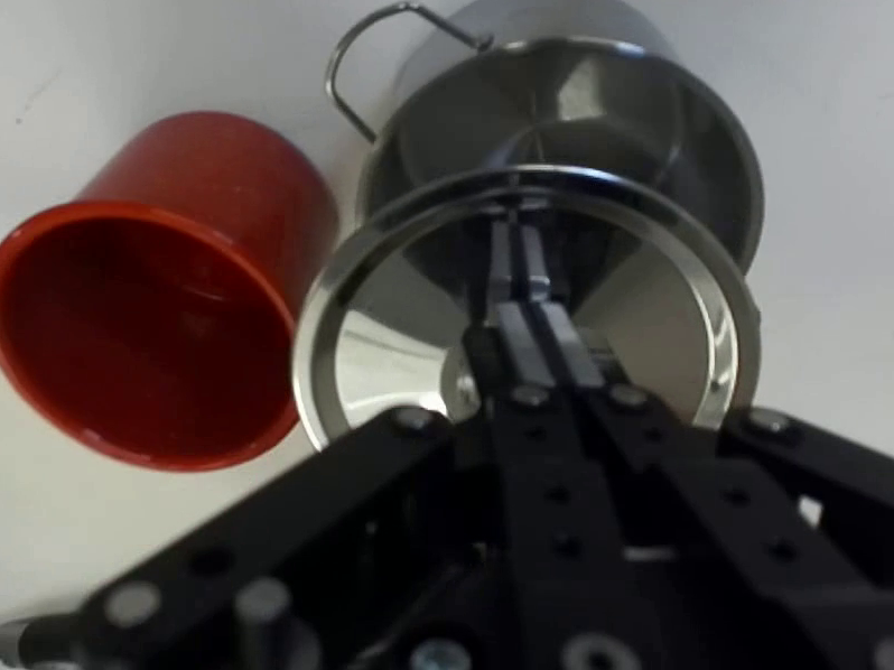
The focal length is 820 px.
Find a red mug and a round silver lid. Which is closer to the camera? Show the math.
Red mug: at (147, 281), depth: about 29.9 cm
Round silver lid: at (660, 298), depth: about 18.5 cm
Depths: 18.5 < 29.9
Closer to the camera: round silver lid
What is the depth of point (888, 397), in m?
0.297
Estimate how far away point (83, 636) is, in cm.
8.0
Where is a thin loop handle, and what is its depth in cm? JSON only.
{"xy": [401, 7], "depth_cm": 24.5}
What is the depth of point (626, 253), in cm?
18.1
